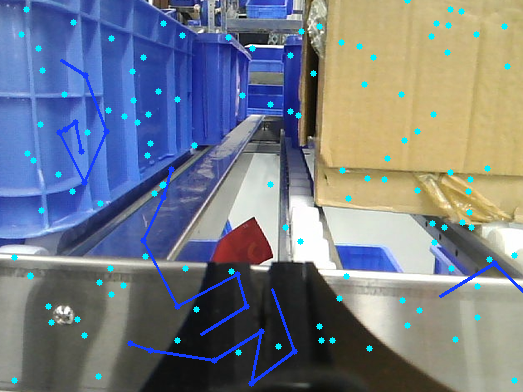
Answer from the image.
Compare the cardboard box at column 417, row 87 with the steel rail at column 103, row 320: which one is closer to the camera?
the steel rail
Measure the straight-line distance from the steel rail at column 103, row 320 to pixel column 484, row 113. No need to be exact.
approx. 280 millimeters
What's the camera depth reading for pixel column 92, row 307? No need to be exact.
approx. 188 millimeters
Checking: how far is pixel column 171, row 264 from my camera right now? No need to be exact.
approx. 188 millimeters
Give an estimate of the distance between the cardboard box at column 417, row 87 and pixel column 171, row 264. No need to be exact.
approx. 212 millimeters
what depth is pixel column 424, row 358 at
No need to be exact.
approx. 189 millimeters
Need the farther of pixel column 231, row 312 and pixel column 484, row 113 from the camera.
pixel column 484, row 113
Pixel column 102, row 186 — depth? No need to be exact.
approx. 304 millimeters
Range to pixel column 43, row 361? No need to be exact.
approx. 189 millimeters
